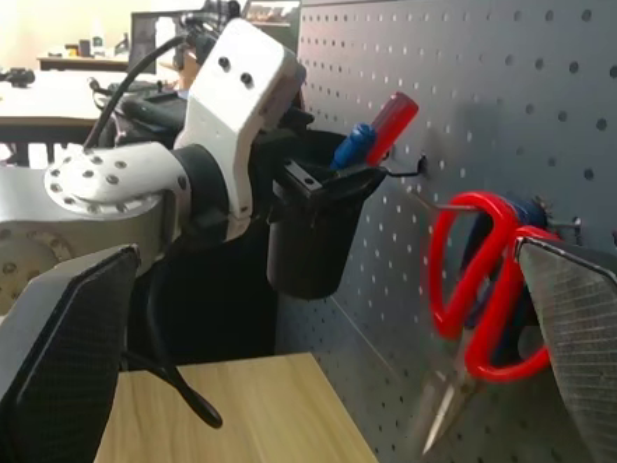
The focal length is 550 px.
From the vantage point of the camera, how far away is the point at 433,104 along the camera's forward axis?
1.219ft

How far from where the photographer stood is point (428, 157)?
0.380 metres

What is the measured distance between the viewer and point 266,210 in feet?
1.006

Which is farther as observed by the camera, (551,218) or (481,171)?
(481,171)

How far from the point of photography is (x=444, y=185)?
1.189 feet

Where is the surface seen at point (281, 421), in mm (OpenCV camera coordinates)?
(-25, 179, 526)

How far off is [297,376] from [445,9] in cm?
39.6

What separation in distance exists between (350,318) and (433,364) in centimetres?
14.1

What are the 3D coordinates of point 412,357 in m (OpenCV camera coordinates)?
(0.076, 0.093, 0.418)

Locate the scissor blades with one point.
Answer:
(440, 403)

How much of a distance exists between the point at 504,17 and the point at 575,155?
9.2cm

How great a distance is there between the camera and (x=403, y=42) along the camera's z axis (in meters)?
0.405

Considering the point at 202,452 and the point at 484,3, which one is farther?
the point at 202,452

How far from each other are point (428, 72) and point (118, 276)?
32.6 centimetres

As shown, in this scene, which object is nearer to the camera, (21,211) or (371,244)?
(21,211)

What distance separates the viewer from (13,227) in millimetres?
208

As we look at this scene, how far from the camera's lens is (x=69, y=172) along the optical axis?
0.236 m

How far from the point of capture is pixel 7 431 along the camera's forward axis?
0.195 ft
